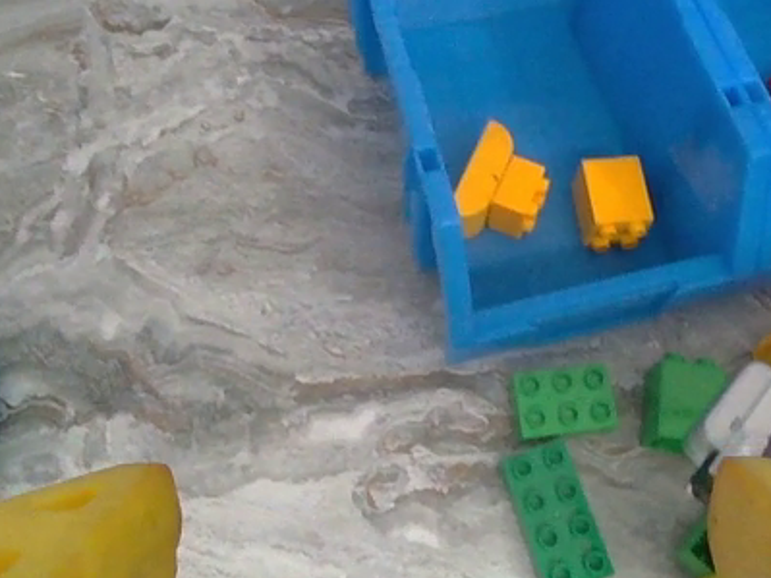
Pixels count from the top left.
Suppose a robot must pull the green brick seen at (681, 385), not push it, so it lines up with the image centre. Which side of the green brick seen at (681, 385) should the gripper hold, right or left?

Left

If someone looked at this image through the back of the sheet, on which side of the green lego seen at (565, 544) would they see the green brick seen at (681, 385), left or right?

Left

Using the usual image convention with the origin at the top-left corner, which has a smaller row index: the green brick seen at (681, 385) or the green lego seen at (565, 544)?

The green brick

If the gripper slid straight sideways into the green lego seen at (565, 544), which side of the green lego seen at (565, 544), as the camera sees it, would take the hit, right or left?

Left

